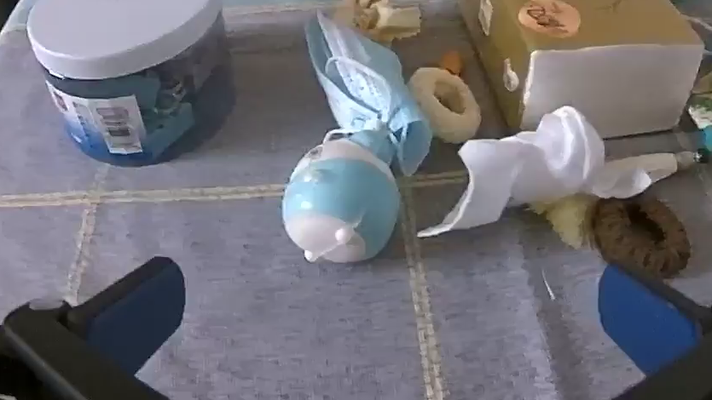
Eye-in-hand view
Suppose a robot drags the white-lidded jar a little to the left. Relative to the image, is that toward the centre or away from the centre?
Answer:
away from the centre
If this photo were flipped upside down, would the cream scrunchie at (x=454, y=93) appear above the white-lidded jar?
Answer:
yes
Which side of the frame should the arm head for if it wants to avoid the white-lidded jar: left or right?
Answer:
right
If you slide a sheet of paper down over the printed photo from its top edge, which of the white-lidded jar or the blue-white round toy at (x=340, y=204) gets hidden first?
Answer:
the white-lidded jar
If you edit the photo so the cream scrunchie and the blue-white round toy trade places, would the blue-white round toy then be on the left or right of the cream scrunchie?
Answer:
right
When passing the blue-white round toy over to the cream scrunchie, does the object travel rightward in the photo?
Answer:
yes
